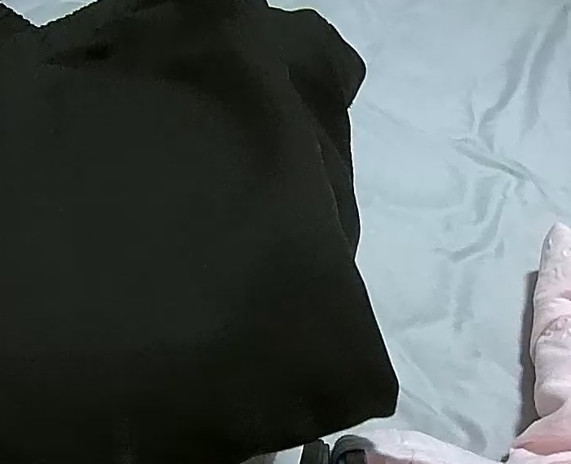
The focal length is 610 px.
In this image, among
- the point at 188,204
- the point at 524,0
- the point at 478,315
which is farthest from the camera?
the point at 524,0

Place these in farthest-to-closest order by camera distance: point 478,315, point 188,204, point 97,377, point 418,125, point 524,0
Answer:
point 524,0 > point 418,125 > point 478,315 > point 188,204 > point 97,377

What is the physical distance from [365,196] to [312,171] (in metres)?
0.28

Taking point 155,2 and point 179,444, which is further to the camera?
point 155,2

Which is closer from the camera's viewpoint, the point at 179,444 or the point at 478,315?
the point at 179,444

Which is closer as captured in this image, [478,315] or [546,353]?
[546,353]

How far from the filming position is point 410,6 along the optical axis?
30.29 inches

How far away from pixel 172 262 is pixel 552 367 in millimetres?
224

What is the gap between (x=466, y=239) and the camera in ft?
1.31

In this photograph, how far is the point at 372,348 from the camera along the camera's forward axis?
0.412 ft

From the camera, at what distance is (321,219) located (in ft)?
0.42

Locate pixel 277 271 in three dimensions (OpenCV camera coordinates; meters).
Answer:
(-0.002, 0.008, 0.121)

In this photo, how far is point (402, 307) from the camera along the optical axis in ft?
1.12

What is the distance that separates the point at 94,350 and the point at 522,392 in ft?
0.86

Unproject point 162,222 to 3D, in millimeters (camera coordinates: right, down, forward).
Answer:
(-25, -2, 125)

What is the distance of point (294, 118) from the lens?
5.77 inches

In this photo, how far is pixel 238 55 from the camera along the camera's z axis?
0.16 meters

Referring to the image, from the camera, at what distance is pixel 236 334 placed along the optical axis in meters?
0.12

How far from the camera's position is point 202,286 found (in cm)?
11.7

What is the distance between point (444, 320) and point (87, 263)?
0.853 ft

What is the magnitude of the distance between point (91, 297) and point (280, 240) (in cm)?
3.9

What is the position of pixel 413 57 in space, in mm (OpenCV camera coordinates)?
(134, -191, 630)

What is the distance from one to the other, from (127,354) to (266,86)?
7.8cm
